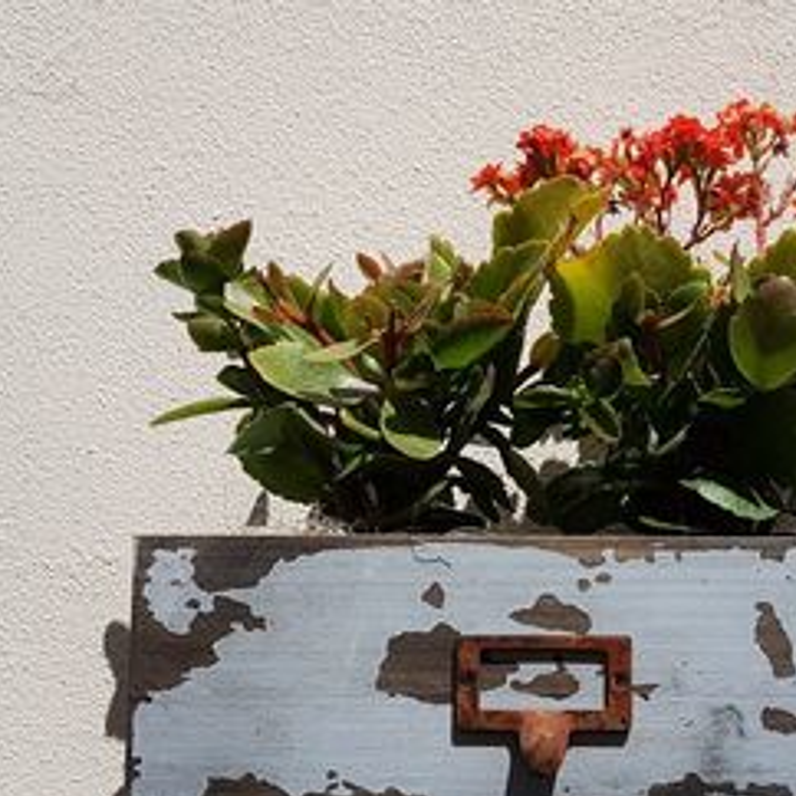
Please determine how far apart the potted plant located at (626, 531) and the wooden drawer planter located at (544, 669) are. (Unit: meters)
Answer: about 0.10 m
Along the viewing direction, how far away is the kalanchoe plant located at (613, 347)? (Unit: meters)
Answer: about 1.24 m
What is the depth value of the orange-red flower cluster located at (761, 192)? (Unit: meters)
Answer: about 1.29 m
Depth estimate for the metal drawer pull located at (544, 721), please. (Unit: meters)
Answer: about 1.20 m
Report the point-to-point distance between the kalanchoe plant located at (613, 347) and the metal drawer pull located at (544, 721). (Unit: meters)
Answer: about 0.17 m
